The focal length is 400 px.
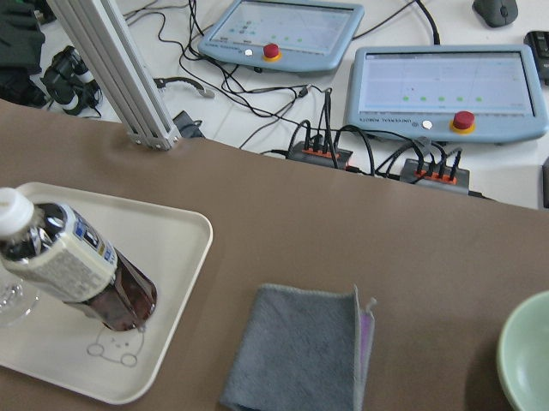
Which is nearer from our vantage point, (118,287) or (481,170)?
(118,287)

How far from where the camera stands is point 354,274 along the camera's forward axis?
0.43 m

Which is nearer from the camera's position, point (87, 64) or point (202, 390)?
point (202, 390)

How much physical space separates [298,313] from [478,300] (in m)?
0.18

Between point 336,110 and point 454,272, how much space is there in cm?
39.8

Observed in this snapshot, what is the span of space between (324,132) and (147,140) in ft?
0.99

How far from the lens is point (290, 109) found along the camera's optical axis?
0.74 meters

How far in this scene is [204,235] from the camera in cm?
48.3

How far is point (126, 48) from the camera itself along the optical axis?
0.43 m

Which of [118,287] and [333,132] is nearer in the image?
[118,287]

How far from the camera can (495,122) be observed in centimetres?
61.7

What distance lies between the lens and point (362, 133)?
630 millimetres

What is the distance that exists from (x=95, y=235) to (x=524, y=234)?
0.44 metres

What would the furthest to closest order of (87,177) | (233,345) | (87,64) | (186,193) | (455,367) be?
(87,177)
(186,193)
(87,64)
(233,345)
(455,367)

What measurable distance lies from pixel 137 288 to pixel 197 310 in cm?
7.0

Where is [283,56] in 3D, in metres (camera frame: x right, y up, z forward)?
(0.016, 0.291, 0.781)

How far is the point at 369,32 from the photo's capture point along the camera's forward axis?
836mm

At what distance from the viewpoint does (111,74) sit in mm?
459

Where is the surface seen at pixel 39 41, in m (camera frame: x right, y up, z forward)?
(-0.494, 0.341, 0.825)

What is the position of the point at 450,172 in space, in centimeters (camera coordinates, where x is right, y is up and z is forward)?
(24.4, 4.4, 55.2)

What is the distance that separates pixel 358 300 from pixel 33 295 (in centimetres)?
37.5

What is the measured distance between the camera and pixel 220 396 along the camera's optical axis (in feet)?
1.26

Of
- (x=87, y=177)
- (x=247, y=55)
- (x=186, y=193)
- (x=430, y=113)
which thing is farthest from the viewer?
(x=247, y=55)
